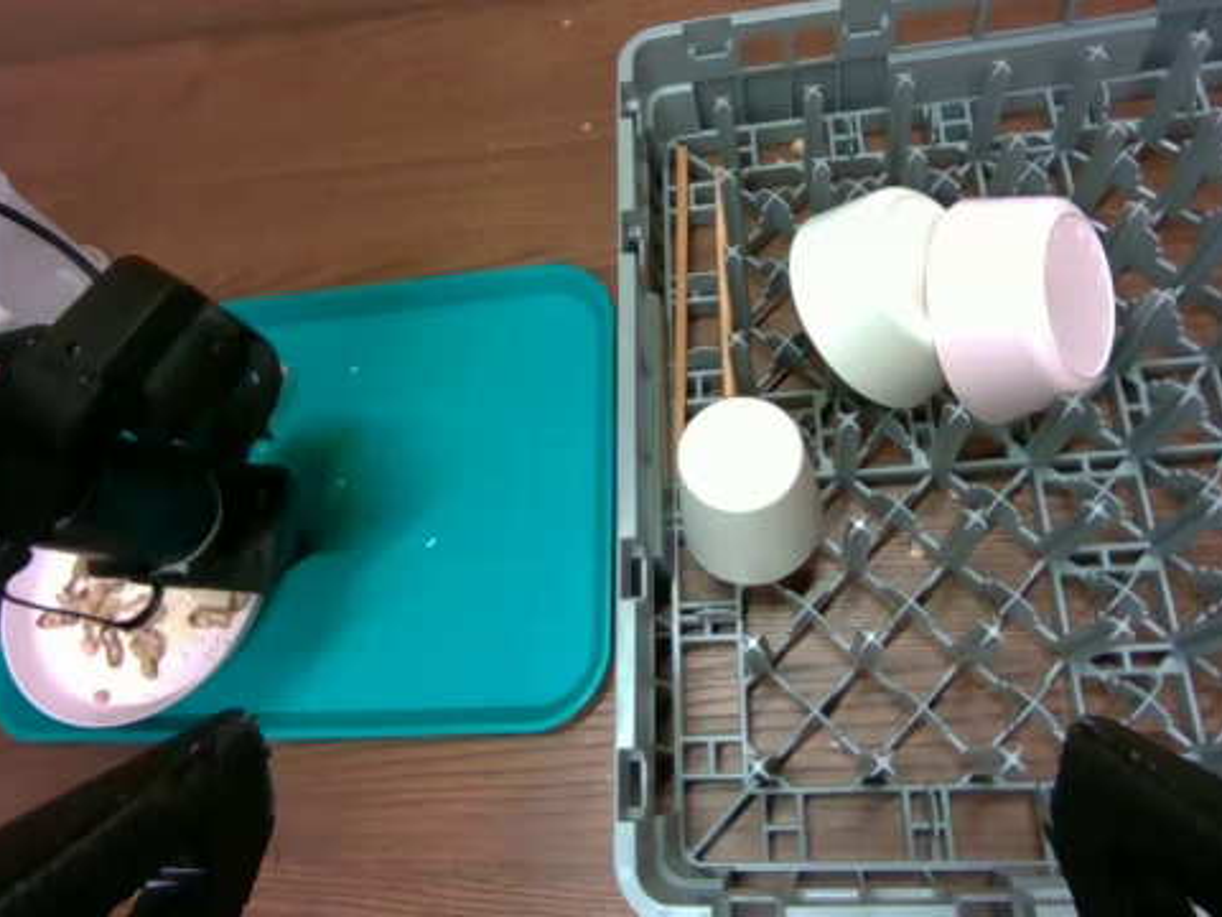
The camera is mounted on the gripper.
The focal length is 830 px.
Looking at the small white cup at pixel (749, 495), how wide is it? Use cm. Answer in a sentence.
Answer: A gripper closing on the small white cup at pixel (749, 495) needs an opening of about 6.3 centimeters.
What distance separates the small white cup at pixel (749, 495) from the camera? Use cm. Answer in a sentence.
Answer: Judging by eye, the small white cup at pixel (749, 495) is 36.1 centimeters from the camera.
